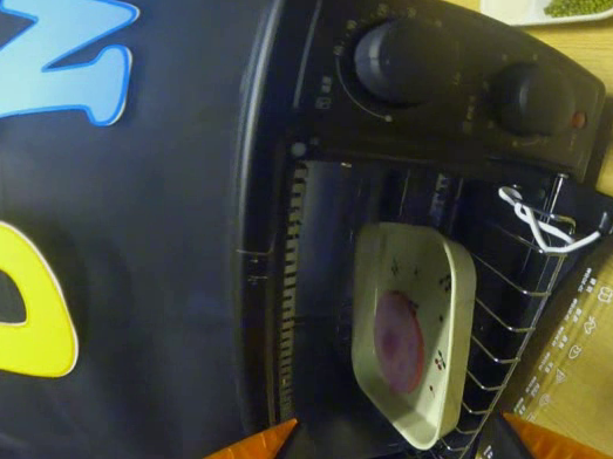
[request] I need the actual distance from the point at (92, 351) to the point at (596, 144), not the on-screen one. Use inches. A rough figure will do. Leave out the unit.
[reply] 26
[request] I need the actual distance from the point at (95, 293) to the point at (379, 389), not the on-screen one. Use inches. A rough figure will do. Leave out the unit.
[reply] 16
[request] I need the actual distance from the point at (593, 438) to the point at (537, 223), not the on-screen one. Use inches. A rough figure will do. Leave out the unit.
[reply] 6
